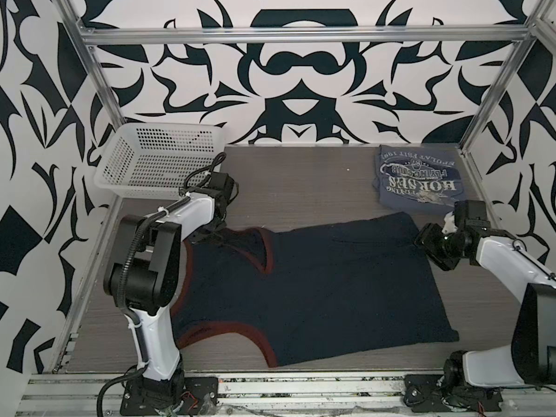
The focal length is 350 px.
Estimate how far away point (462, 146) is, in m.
1.262
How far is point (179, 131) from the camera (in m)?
1.152
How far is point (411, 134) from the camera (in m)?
1.254
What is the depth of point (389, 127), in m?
1.248
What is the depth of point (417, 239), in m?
0.852
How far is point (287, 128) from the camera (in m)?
1.230
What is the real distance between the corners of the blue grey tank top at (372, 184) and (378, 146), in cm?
16.5
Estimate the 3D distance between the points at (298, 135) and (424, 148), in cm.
45.0
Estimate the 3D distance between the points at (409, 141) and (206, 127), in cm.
72.0
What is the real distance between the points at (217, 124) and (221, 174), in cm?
42.1
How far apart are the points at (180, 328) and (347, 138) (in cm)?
81.2
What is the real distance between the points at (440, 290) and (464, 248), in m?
0.269
